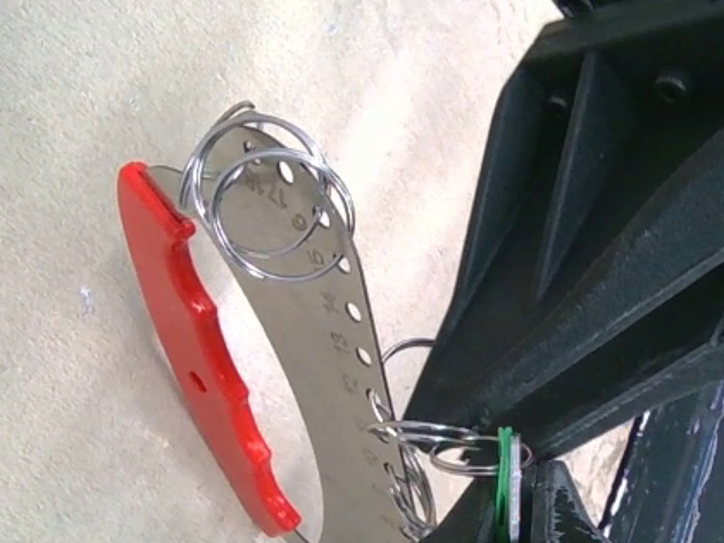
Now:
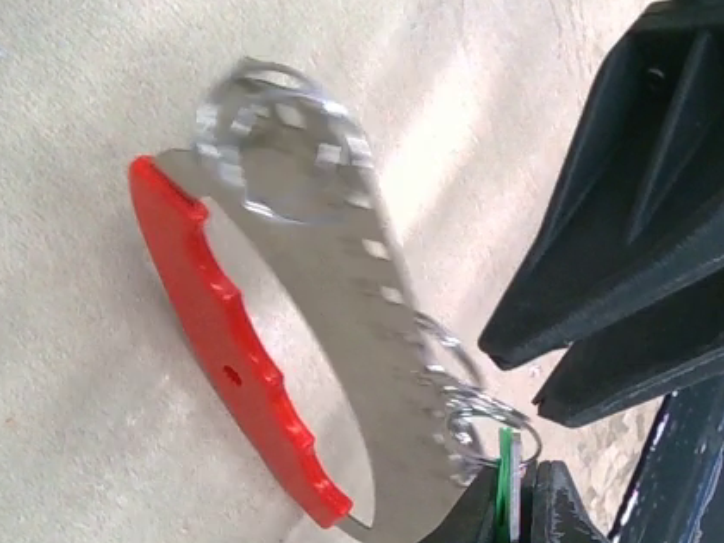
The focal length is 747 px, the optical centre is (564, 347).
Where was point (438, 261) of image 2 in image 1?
[385, 267]
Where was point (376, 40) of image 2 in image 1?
[291, 47]
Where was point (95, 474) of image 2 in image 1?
[25, 523]
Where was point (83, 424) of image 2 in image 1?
[7, 475]
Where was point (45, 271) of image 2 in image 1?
out of view
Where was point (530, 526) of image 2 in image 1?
on the gripper
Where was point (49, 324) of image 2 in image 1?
out of view
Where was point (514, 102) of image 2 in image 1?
[453, 95]
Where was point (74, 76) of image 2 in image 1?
out of view
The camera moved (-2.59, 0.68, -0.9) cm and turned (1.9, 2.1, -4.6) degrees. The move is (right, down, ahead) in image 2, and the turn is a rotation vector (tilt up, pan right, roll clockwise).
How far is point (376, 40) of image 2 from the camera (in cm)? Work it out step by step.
Match in image 1: (291, 47)
Lens distortion: small
With the camera's turn undone = (291, 47) rotated by (-1.9, -2.1, 4.6) degrees = (288, 50)
Shift in x = 288 - 376 = -88 px
Pixels from centre = 288 - 564 = -276 px
Depth = (focal length * move right - pixels from centre * move ahead) / shift = (747 * (-2.59) - (-276) * (-0.9)) / (-88) = (-1934.73 - 248.4) / (-88) = -2183.13 / (-88) = 24.8 cm
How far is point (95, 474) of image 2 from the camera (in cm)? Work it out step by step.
Match in image 1: (25, 523)
Lens distortion: too large to triangulate
Estimated depth ~ 18.6 cm
